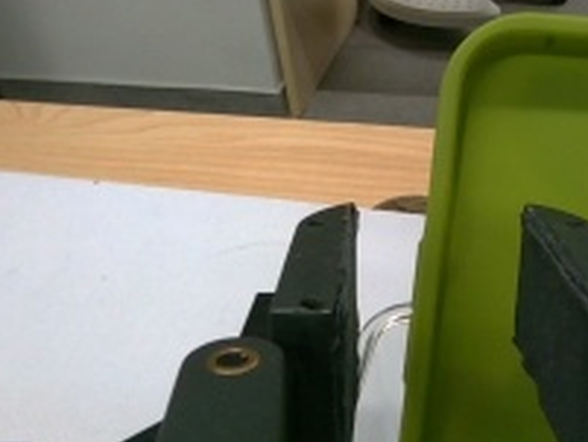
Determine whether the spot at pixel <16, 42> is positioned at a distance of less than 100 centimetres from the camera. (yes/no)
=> No
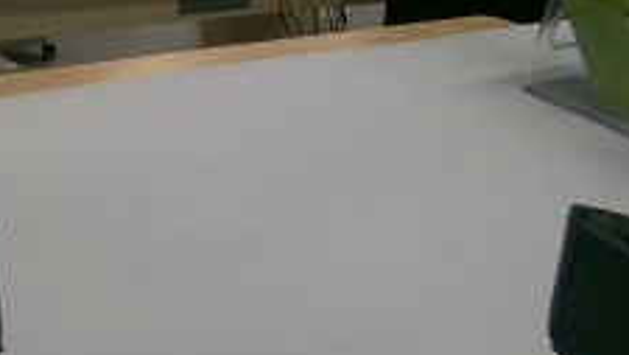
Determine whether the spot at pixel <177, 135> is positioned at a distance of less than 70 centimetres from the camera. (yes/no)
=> Yes
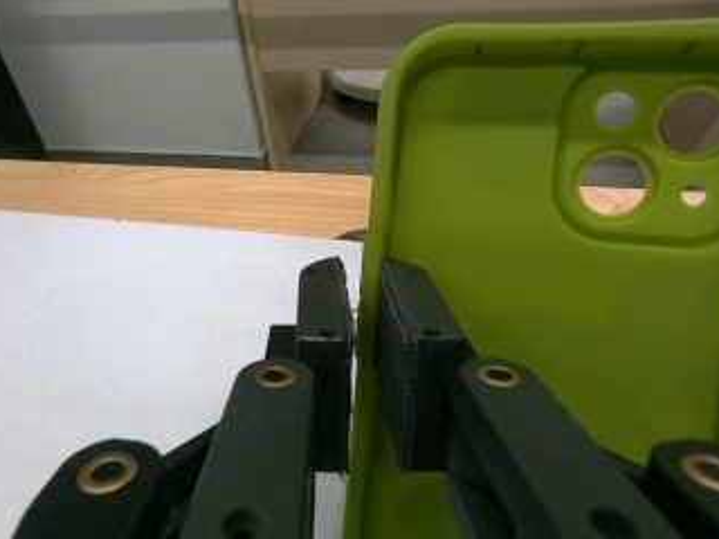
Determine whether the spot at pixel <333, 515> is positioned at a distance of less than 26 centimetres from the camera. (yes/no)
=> Yes
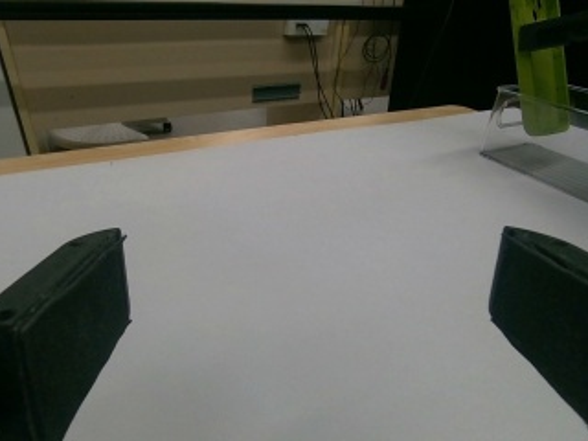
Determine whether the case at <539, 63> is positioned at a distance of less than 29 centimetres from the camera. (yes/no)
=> No
